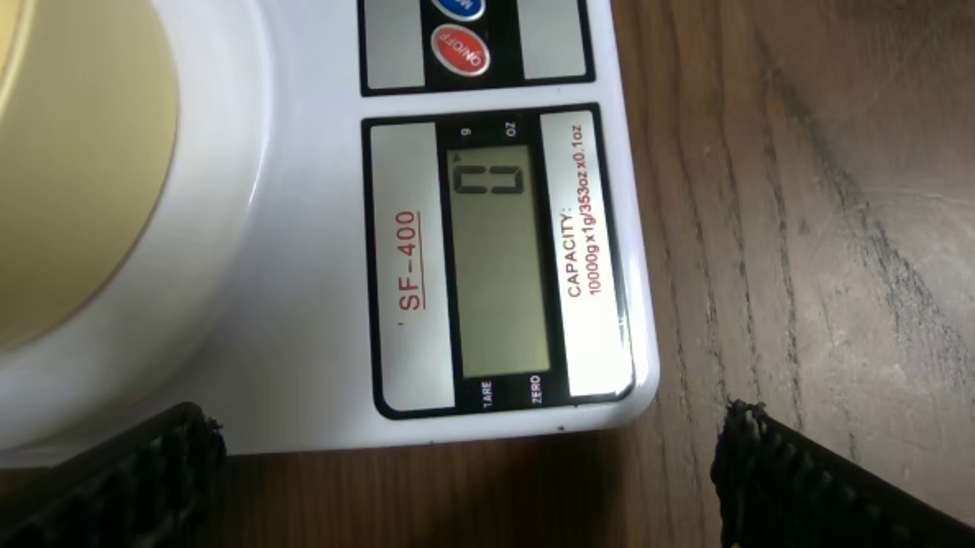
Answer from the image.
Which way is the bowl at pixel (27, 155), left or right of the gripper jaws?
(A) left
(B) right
A
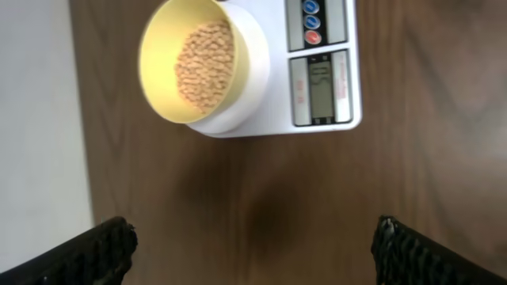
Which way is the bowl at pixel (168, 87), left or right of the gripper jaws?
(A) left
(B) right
A
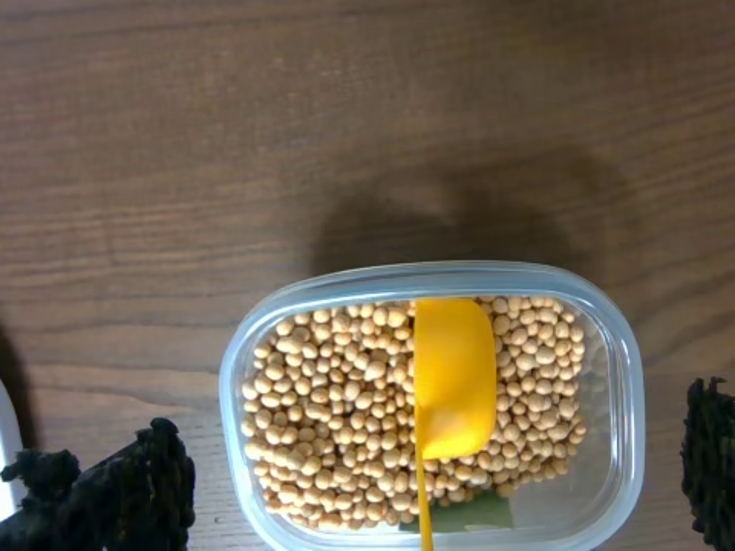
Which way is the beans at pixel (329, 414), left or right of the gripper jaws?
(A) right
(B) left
B
